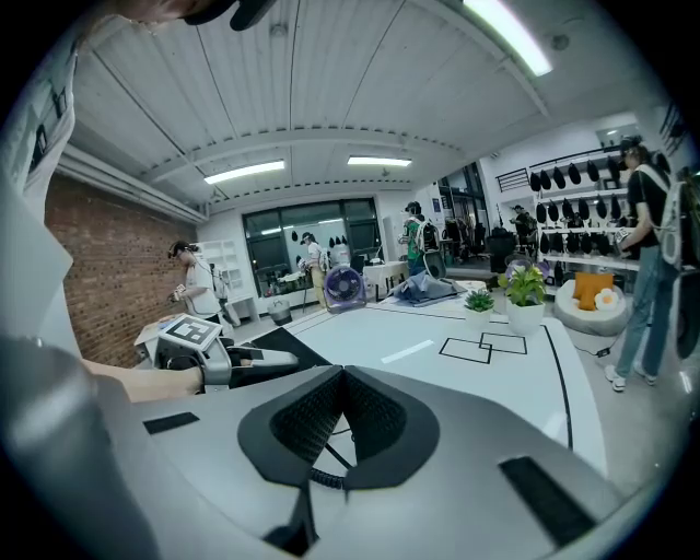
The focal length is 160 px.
- Check if the point at (448, 246) is closer to camera than the point at (453, 386). Yes or no?
= No
- Is the point at (411, 302) further away from the camera than the point at (456, 377)? Yes or no?
= Yes
- Report the depth value at the point at (418, 294). (in mm) Number only.
= 973
- i need the depth for the point at (275, 307)
(in mm) Number only.
= 2789
